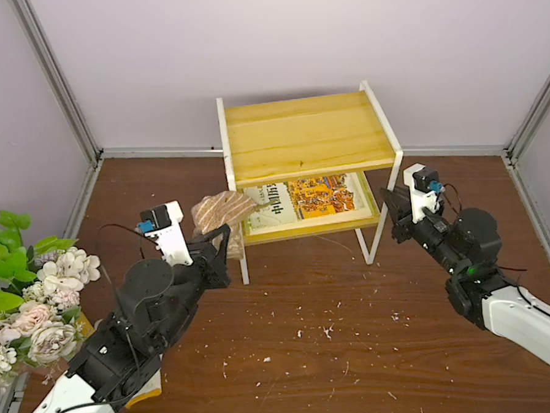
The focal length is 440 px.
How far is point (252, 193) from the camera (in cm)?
91.2
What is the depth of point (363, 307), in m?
0.947
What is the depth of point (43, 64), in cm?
101.7
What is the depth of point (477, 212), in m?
0.658
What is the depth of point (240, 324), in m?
0.924
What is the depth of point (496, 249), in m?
0.633
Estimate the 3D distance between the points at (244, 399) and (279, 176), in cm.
42.9
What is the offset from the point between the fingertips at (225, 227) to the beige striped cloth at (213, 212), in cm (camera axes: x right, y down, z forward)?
-1.5, -2.6, -2.7
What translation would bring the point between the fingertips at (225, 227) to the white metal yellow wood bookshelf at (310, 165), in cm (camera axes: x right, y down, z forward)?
13.9, -10.0, 4.8
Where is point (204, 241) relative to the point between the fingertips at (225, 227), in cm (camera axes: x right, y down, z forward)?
-2.2, 1.5, -6.6
